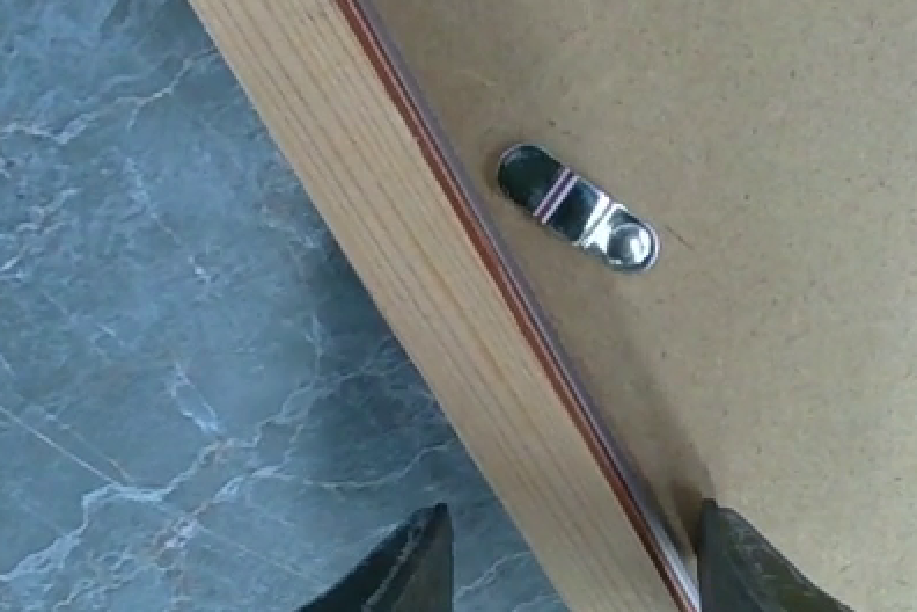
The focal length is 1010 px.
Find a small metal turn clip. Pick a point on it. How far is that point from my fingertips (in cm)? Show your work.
Where the fingertips would meet: at (574, 532), depth ~ 14.9 cm
Small metal turn clip: at (540, 184), depth ~ 13.5 cm
Forward = object depth - fingertip depth = 13.5 - 14.9 = -1.4 cm
Right of the fingertips ~ -0.4 cm
Down from the fingertips ~ -4.8 cm
Straight-line distance = sqrt(forward**2 + right**2 + down**2) = sqrt((-1.4)**2 + (-0.4)**2 + (-4.8)**2) = 5.0 cm
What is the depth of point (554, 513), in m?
0.149
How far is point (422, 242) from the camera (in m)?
0.130
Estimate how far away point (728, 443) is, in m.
0.156
